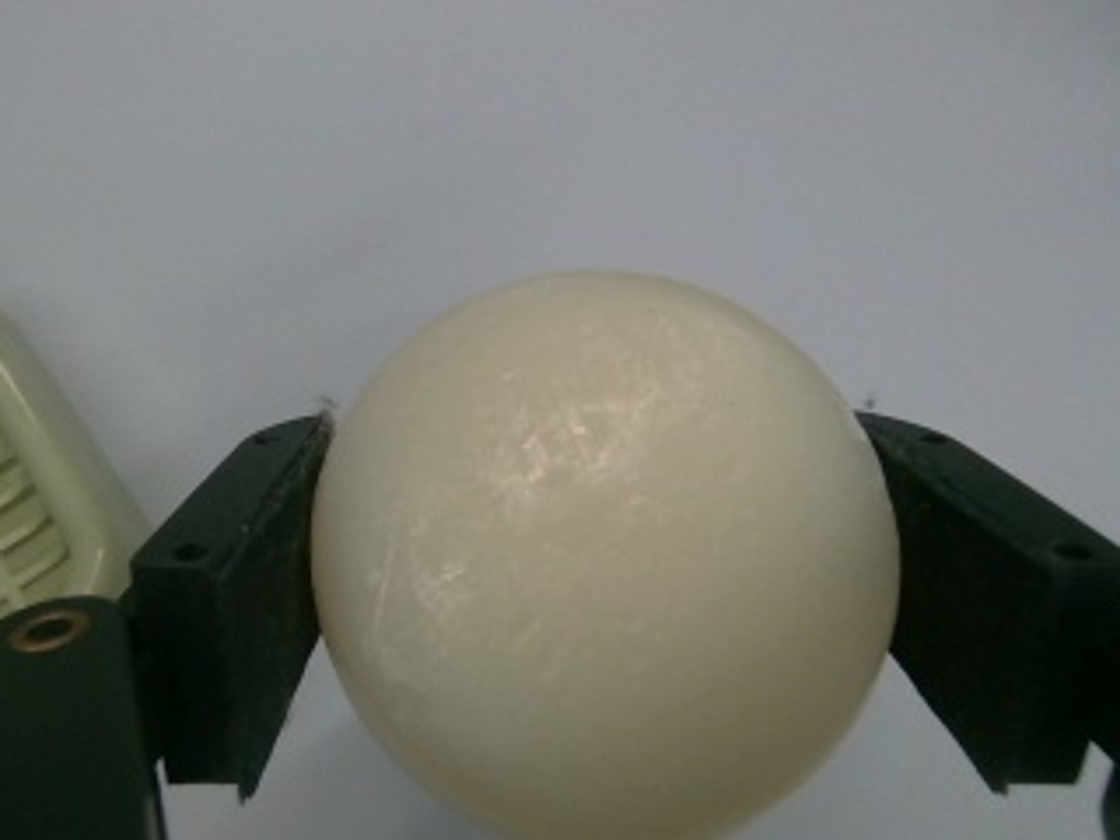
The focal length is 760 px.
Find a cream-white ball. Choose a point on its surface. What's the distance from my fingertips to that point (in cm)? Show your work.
Where the fingertips would meet: at (572, 470), depth ≈ 11.4 cm
Cream-white ball: at (607, 544), depth ≈ 7.1 cm
Ahead = object depth − fingertip depth = 7.1 − 11.4 = -4.3 cm
Right of the fingertips ≈ 0.0 cm
Down from the fingertips ≈ 0.4 cm
Total distance = √(ahead² + right² + down²) = √((-4.3)² + 0.0² + 0.4²) = 4.3 cm
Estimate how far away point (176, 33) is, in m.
0.26
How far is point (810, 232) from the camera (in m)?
0.22
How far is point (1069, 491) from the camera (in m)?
0.19
